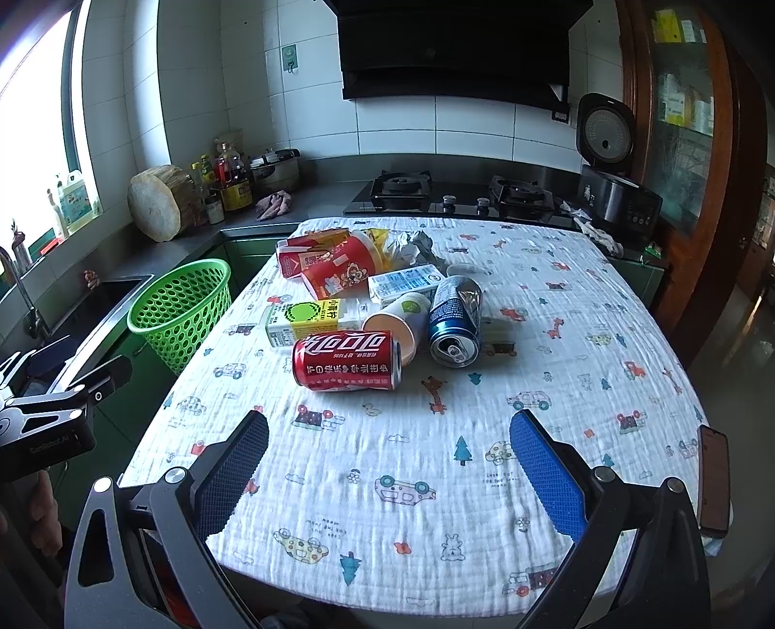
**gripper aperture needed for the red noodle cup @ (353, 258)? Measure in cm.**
Around 6.5 cm.

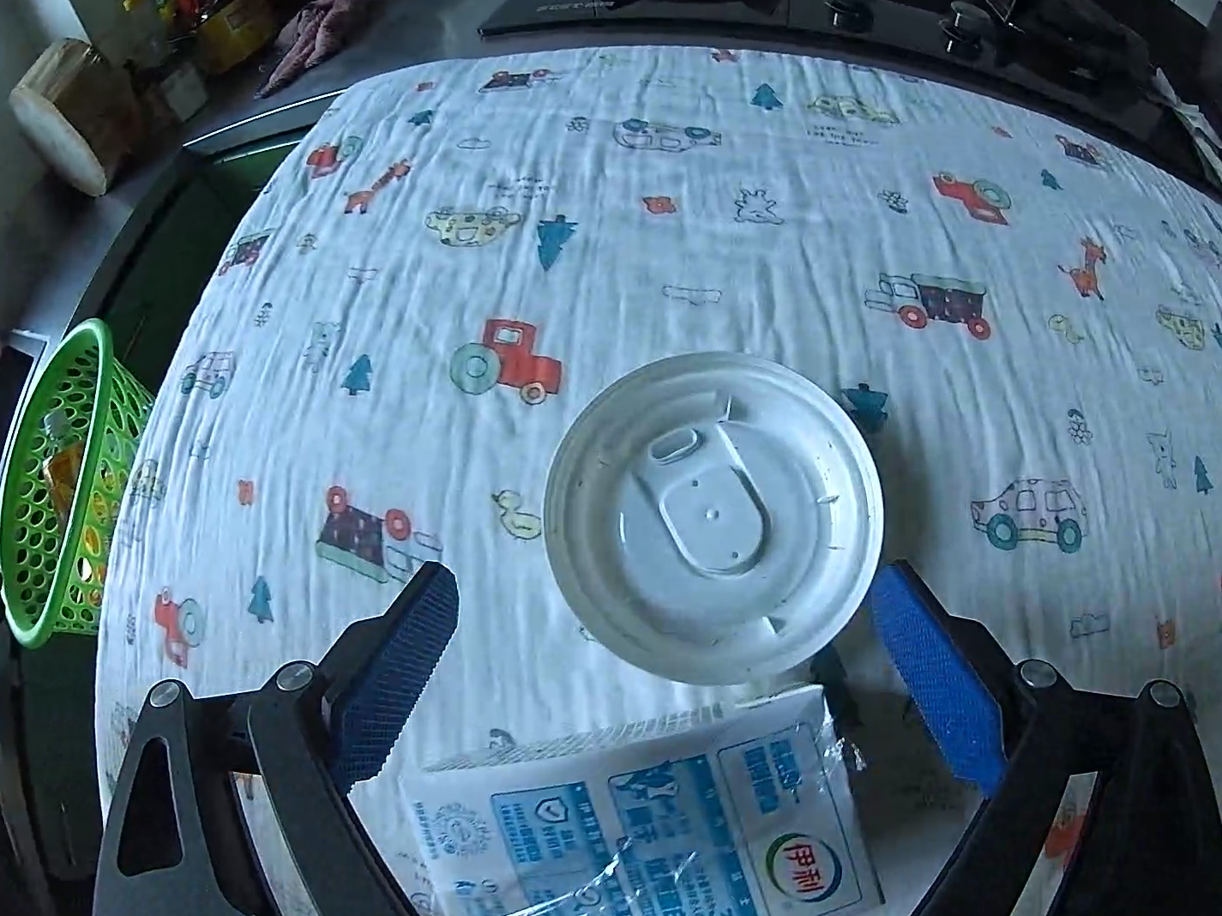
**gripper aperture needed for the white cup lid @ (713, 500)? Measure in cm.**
Around 9.8 cm.

